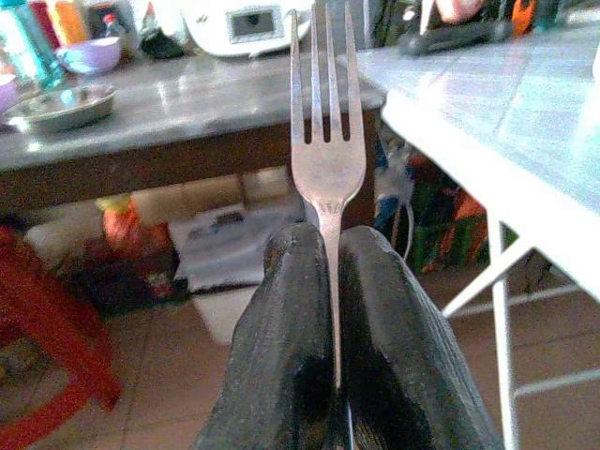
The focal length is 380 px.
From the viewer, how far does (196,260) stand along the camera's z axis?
3.244 feet

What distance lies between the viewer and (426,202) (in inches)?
40.68

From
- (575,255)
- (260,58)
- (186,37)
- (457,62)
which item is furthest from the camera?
(186,37)

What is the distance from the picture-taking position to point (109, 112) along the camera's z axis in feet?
1.860

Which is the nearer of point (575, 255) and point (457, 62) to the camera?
point (575, 255)

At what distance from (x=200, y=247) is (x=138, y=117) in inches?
20.81

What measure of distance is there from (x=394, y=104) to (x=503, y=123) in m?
0.167

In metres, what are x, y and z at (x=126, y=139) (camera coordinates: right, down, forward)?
(-0.228, -0.107, 0.494)

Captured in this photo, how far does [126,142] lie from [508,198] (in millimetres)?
447

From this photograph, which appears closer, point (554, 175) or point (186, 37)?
point (554, 175)

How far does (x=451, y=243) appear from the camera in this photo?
109.6 centimetres

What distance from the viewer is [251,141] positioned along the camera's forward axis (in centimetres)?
52.8

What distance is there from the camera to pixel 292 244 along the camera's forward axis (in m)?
0.085

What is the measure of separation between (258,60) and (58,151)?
46.7 cm

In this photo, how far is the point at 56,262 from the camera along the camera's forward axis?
1.142m

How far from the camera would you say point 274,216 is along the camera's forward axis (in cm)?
110.2

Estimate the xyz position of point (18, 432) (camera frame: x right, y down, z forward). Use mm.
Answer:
(-611, 458, 823)
